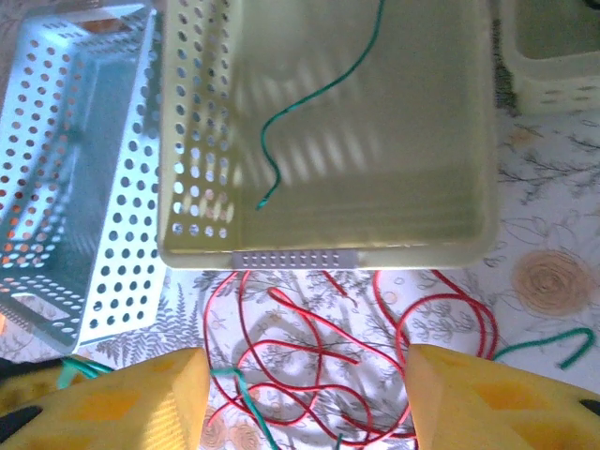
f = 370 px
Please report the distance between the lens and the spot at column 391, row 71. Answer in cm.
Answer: The depth is 26.8 centimeters.
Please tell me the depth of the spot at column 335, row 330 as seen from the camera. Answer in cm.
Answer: Maybe 27.3 centimeters.
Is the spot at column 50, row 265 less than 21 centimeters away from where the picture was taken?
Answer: No.
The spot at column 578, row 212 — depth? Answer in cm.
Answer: Depth: 21.1 centimeters.
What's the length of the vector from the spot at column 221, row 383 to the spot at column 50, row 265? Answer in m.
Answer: Just about 0.280 meters.
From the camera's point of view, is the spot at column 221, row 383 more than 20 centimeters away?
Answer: Yes.
